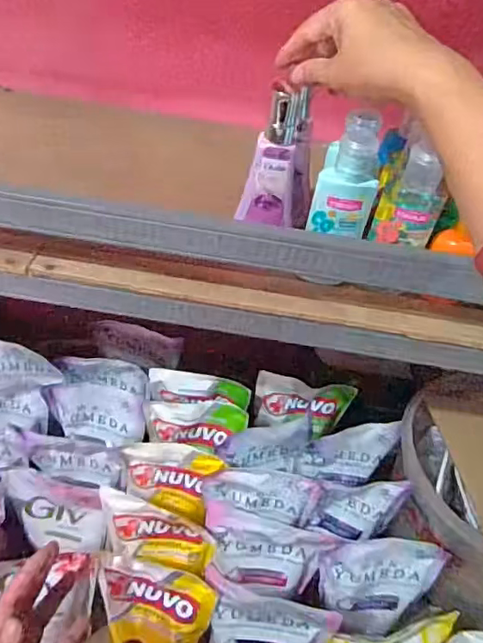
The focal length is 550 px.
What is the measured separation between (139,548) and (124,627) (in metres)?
0.077

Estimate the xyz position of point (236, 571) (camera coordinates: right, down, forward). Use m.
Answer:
(-0.006, 0.277, 0.622)

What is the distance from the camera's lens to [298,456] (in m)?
0.705

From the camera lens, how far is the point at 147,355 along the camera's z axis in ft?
2.574

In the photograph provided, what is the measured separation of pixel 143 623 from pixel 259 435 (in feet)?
0.784

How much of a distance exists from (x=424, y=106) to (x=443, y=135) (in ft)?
0.071

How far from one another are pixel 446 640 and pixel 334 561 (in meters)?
0.125

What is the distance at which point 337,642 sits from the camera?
0.576 m

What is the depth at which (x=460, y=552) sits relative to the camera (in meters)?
0.624

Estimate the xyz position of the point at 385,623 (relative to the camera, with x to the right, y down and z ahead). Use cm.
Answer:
(15.9, 33.6, 63.4)

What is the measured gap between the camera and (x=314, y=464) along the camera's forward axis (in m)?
0.711

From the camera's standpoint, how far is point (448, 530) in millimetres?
634

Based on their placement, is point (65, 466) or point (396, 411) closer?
point (65, 466)

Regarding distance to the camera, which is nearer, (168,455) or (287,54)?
(287,54)

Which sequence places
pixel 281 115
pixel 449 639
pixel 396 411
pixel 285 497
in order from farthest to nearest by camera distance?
pixel 396 411
pixel 285 497
pixel 449 639
pixel 281 115

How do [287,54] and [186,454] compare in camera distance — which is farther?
[186,454]

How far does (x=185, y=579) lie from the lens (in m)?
0.543

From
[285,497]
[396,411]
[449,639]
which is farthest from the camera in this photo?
[396,411]

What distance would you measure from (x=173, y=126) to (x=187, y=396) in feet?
1.095

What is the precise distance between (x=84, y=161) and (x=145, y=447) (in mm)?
334

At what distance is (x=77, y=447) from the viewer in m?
0.652

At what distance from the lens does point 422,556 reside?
60.8cm

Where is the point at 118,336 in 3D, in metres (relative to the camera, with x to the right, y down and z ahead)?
(-0.176, 0.022, 0.780)
